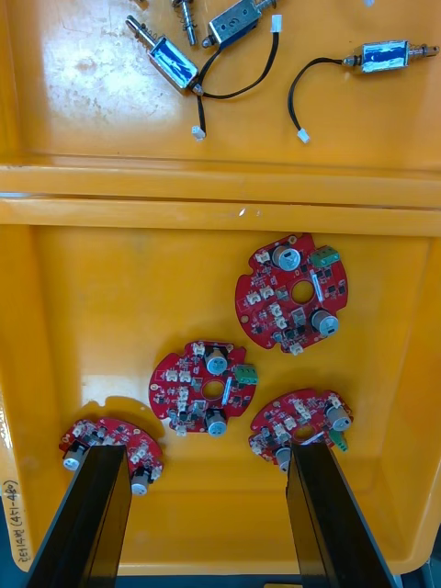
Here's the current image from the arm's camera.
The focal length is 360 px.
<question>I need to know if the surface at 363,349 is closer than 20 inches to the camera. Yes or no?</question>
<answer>Yes.</answer>
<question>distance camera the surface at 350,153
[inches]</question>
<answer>10.0</answer>
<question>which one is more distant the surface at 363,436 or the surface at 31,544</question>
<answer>surface at 363,436</answer>
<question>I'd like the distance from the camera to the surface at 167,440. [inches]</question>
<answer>13.0</answer>
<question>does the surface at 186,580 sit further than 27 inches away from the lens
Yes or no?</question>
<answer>No.</answer>
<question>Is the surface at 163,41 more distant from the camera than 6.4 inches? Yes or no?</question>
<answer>Yes.</answer>
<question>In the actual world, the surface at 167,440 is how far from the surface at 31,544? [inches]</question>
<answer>5.0</answer>
